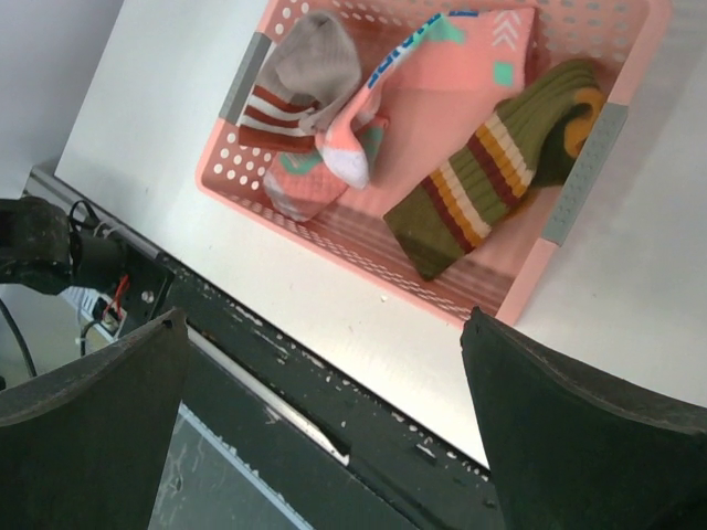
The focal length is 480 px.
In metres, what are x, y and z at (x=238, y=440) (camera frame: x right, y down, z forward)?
(-0.108, 0.164, 0.439)

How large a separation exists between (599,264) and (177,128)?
480 millimetres

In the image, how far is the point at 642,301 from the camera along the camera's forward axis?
307 millimetres

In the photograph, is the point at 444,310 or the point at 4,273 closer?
the point at 444,310

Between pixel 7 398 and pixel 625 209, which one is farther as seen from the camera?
pixel 625 209

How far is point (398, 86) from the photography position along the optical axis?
0.411m

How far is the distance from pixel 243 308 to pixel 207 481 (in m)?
0.170

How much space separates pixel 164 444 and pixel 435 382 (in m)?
0.268

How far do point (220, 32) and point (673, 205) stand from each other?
499 mm

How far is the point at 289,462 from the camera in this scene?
0.408m

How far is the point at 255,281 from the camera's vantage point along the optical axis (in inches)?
18.40

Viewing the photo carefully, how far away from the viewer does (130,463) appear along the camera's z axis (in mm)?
100

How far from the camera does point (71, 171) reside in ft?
2.220

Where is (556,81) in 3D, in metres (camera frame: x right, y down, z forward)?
(0.131, -0.119, 0.313)

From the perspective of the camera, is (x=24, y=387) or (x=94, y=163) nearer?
(x=24, y=387)

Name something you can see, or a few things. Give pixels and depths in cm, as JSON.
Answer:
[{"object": "green striped sock", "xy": [494, 171], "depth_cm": 33.6}]

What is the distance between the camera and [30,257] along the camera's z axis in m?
0.442

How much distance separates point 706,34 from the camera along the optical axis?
0.312 meters
